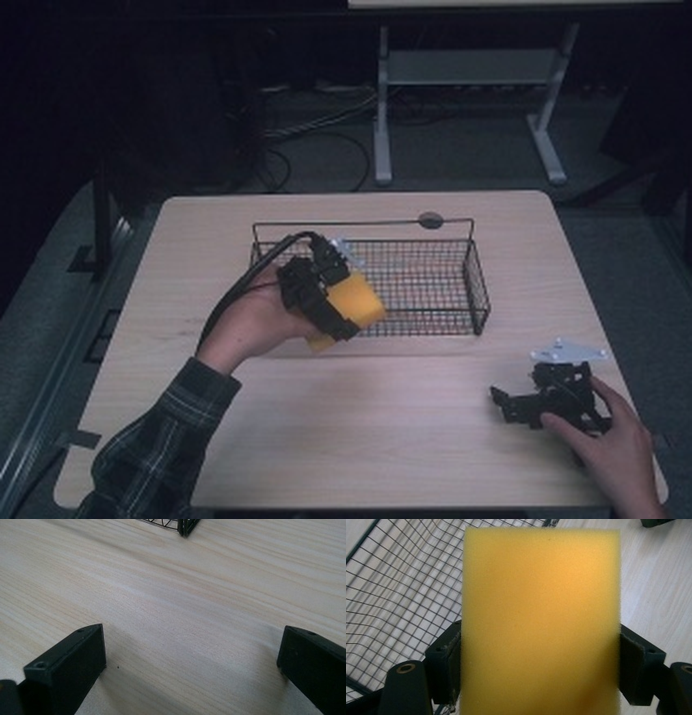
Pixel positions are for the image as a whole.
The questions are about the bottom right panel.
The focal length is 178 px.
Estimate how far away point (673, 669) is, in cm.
6.2
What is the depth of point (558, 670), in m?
0.07
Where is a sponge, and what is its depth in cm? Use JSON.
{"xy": [541, 620], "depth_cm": 7.2}
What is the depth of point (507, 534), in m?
0.07
